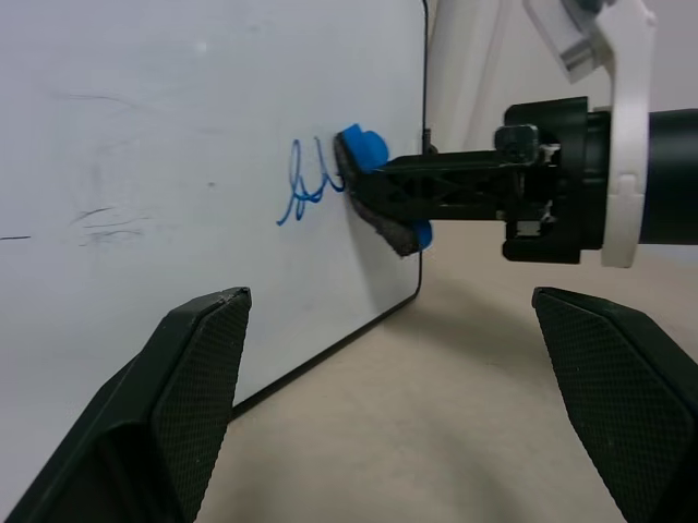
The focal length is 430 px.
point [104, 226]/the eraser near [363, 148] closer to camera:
point [104, 226]
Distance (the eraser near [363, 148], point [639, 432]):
159 millimeters
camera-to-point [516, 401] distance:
204 millimeters
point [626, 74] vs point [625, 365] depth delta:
60 millimeters
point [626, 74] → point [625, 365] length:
104 millimeters
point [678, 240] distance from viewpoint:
147 millimeters
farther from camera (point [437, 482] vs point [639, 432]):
point [437, 482]
